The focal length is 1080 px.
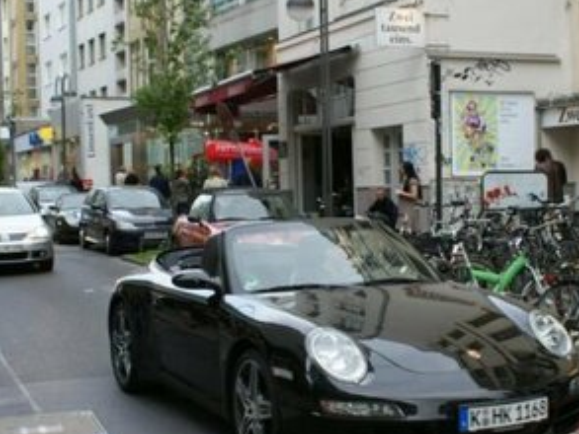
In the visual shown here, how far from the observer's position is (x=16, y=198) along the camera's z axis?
1970cm

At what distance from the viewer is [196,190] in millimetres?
30669

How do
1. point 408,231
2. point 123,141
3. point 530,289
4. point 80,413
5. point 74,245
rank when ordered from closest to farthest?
point 80,413, point 530,289, point 408,231, point 74,245, point 123,141

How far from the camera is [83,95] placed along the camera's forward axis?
2128 inches

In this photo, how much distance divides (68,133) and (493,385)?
5008cm

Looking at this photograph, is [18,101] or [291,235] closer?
[291,235]

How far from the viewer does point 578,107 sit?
65.6 ft

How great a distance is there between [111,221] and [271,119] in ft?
32.0

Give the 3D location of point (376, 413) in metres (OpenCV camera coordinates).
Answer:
(0.43, 0.97, 5.25)

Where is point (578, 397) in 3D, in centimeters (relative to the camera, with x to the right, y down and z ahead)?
(155, 97, 570)

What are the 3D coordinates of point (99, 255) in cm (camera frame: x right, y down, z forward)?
(-393, 81, 2256)

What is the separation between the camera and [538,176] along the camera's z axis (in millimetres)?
18339

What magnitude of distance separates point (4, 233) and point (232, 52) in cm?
1677

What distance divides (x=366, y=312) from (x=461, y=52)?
15167 mm

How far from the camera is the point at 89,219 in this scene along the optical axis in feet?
78.2

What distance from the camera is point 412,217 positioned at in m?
18.8

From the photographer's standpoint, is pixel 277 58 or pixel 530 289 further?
pixel 277 58

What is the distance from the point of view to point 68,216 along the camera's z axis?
87.4 ft

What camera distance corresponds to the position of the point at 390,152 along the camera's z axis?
892 inches

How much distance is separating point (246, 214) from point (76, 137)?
3747 cm

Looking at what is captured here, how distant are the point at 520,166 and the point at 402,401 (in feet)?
53.7

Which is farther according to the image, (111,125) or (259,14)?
(111,125)

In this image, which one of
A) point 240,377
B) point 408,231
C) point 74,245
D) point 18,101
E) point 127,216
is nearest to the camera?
point 240,377
